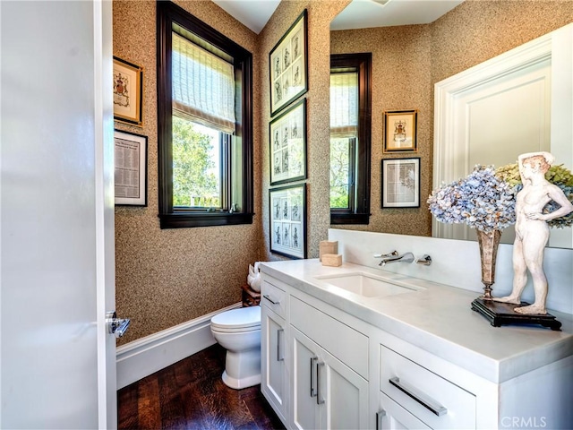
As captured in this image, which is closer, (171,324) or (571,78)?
(571,78)

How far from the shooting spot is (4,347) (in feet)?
1.09

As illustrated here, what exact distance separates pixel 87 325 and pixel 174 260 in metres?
1.63

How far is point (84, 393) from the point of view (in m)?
0.59

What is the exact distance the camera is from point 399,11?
143 cm

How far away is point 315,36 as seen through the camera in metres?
1.97

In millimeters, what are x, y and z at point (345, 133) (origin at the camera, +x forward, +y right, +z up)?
(1782, 385, 538)

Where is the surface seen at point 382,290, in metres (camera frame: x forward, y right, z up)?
(1.34, 0.48, -0.37)

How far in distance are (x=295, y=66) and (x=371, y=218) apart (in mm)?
1415

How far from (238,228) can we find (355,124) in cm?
148

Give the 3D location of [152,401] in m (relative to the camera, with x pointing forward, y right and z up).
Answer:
(1.72, -0.85, -1.18)

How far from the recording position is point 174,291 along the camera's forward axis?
2170 mm

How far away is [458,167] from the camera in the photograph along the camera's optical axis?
1.18m

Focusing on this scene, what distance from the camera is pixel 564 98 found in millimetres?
875

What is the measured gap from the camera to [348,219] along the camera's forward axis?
177cm

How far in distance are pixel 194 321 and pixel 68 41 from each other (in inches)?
85.9

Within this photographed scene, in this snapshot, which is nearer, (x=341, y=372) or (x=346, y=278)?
(x=341, y=372)

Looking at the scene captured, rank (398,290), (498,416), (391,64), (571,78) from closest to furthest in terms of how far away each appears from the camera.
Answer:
(498,416) → (571,78) → (398,290) → (391,64)

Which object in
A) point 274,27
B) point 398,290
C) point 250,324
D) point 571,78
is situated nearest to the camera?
point 571,78

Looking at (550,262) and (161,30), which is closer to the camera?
(550,262)

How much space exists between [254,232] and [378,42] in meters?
1.89

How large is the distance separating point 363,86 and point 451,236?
1030 millimetres

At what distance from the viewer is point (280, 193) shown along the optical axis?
242 cm
